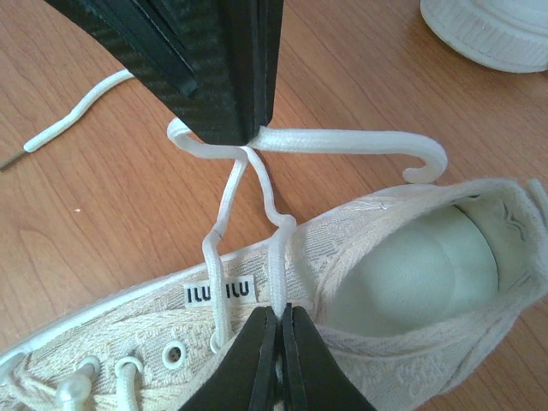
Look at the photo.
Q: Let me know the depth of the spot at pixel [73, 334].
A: 11.6 centimeters
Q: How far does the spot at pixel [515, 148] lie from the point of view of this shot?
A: 19.5 centimeters
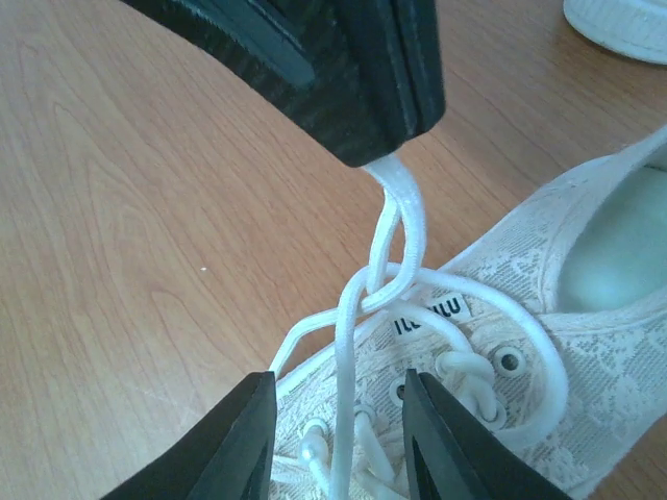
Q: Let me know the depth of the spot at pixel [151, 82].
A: 27.5 centimeters
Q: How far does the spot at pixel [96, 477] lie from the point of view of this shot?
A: 18.3 centimeters
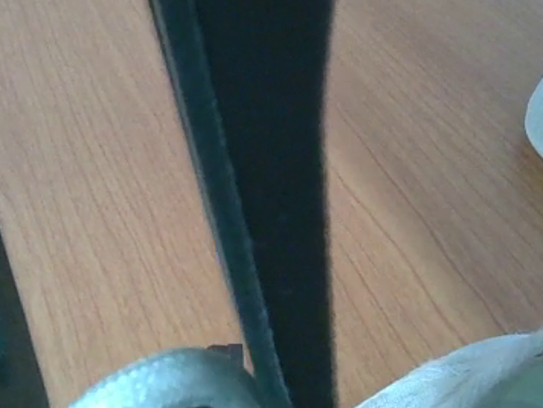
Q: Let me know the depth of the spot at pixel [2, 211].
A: 28.9 centimeters
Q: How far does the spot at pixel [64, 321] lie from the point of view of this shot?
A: 25.1 centimeters
